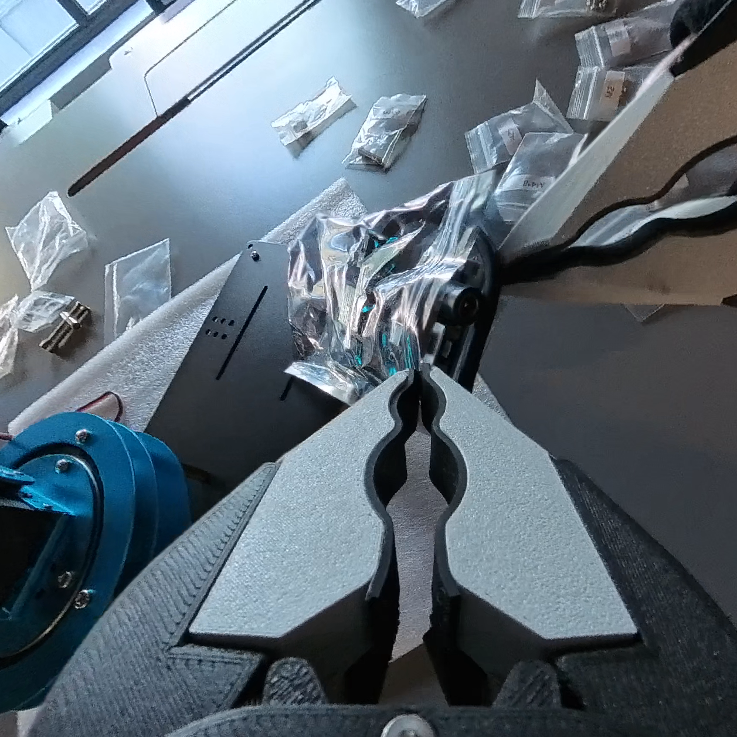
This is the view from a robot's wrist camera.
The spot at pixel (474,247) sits 5.8 in from the camera.
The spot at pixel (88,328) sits 16.1 in from the camera.
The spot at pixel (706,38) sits 4.1 in from the camera.
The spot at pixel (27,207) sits 21.8 in from the camera.
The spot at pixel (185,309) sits 13.9 in from the camera.
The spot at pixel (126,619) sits 2.7 in from the camera.
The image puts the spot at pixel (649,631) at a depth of 2.2 in.
